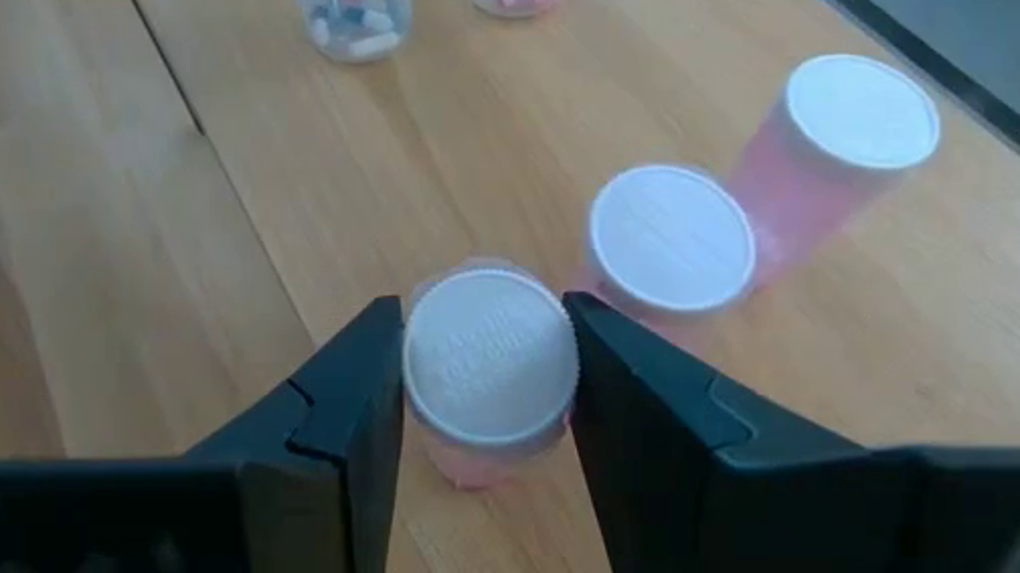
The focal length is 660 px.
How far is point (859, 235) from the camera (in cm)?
17.4
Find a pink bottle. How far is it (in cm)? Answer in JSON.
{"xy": [846, 134], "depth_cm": 11.3}
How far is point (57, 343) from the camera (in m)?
0.311
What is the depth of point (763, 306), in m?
0.165
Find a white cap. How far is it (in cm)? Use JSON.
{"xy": [670, 237], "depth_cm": 10.4}
